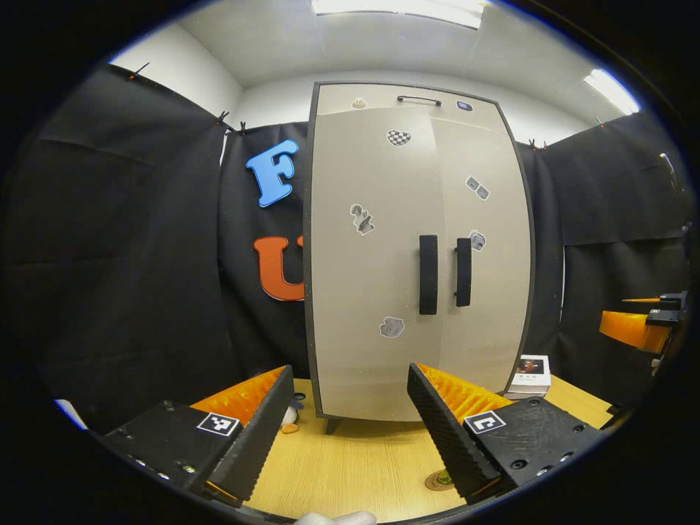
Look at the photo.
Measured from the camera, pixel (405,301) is 16.8 in away.
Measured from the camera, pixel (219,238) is 39.8 in away.
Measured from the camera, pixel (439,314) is 16.5 in away.
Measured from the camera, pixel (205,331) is 33.7 in away.
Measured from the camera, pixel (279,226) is 41.8 in away.
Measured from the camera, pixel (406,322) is 16.8 in away.
